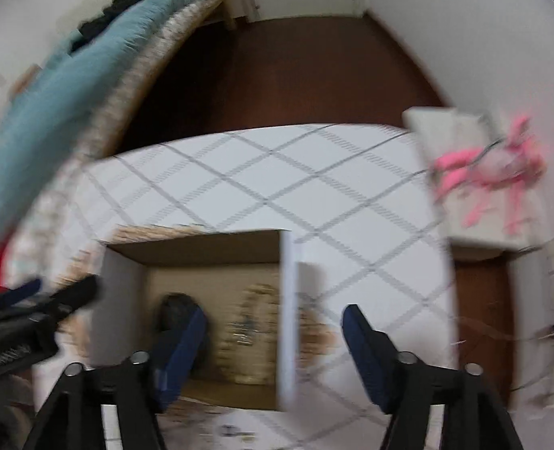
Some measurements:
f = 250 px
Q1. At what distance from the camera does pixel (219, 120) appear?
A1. 97.7 centimetres

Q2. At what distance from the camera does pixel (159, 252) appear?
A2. 20.2 centimetres

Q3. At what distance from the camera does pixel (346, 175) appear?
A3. 25.5 centimetres

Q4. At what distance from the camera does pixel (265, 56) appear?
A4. 117.3 centimetres

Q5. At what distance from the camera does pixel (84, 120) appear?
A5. 39.9 centimetres

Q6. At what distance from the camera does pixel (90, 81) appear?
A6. 36.6 centimetres

